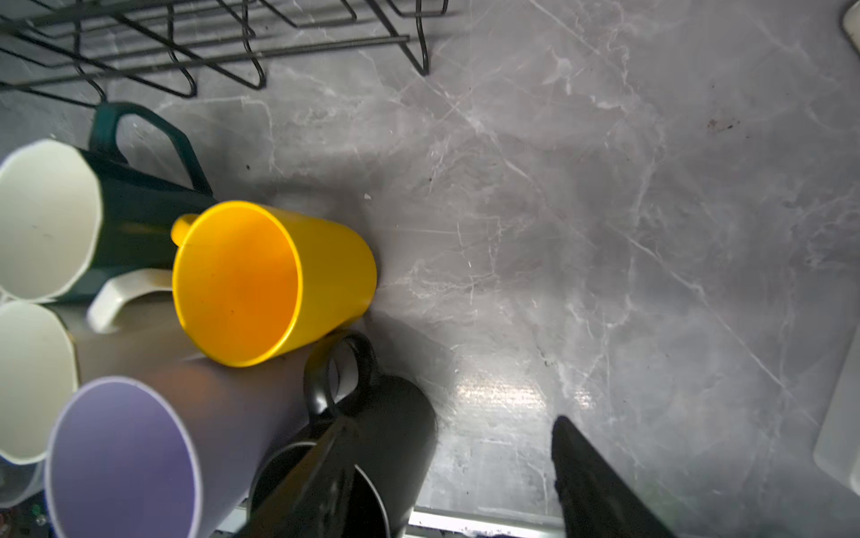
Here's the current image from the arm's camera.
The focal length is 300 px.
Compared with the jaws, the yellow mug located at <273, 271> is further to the left in the image.
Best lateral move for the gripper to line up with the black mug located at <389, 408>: left.
